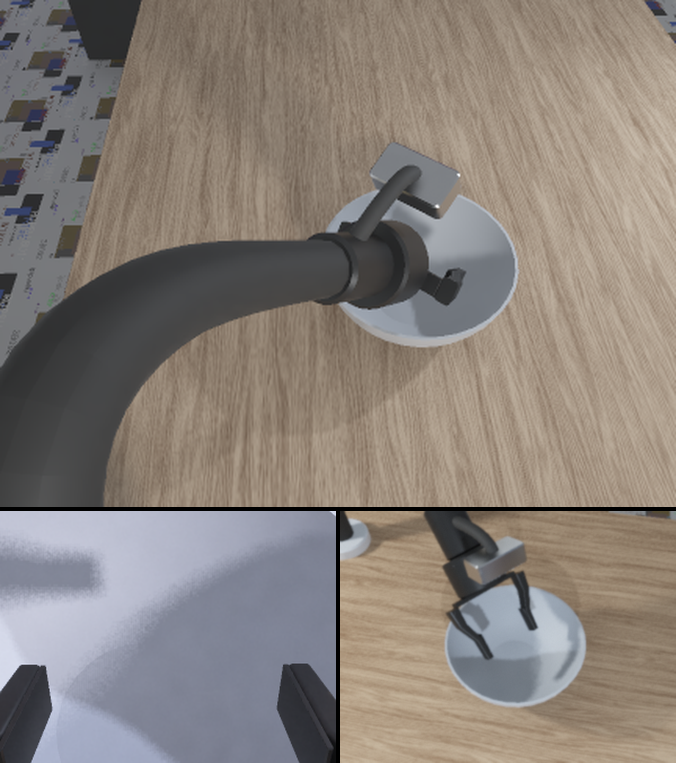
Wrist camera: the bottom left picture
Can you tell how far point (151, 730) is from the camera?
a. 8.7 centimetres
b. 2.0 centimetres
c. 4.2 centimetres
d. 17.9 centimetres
d
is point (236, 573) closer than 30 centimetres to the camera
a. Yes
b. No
a
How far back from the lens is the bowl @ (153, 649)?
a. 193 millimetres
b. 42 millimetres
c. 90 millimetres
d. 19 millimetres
a
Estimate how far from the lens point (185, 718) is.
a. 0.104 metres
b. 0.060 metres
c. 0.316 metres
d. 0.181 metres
d
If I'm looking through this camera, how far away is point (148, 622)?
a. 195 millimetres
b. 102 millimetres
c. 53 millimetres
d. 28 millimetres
a
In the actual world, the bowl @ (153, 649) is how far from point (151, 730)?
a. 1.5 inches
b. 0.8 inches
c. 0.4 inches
a
